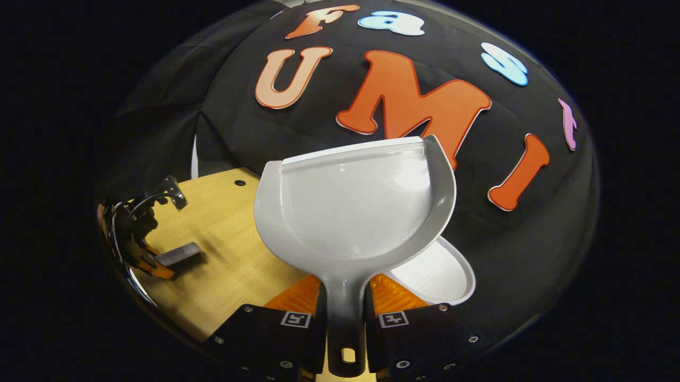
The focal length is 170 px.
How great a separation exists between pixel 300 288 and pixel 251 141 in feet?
2.099

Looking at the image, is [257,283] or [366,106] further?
[366,106]

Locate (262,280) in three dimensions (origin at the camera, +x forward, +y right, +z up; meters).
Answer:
(0.284, -0.164, -0.202)

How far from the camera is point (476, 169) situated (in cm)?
36.8

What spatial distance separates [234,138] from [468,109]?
2.815 ft

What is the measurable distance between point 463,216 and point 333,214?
18.95 inches

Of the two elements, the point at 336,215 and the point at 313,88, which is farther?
the point at 313,88

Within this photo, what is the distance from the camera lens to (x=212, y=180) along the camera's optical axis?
1.651 ft

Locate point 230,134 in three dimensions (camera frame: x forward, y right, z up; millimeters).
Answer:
(588, -485, 303)

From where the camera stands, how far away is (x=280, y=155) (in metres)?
0.568

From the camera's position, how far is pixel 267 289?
26.9 cm

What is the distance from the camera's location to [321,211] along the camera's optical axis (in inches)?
6.77

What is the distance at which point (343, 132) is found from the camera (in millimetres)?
474

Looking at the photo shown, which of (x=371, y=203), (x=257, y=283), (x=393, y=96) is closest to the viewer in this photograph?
(x=371, y=203)

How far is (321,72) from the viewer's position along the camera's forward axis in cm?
40.0

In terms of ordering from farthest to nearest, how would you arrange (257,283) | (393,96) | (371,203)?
(393,96), (257,283), (371,203)

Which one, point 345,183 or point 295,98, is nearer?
point 345,183

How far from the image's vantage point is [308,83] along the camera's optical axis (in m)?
0.427

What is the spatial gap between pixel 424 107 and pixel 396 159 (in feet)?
1.115

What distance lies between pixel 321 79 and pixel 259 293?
2.149ft

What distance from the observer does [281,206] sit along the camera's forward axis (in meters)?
0.180

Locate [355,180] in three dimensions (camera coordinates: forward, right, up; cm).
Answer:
(17.2, 1.4, 1.7)

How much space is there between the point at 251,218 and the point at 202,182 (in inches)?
10.78
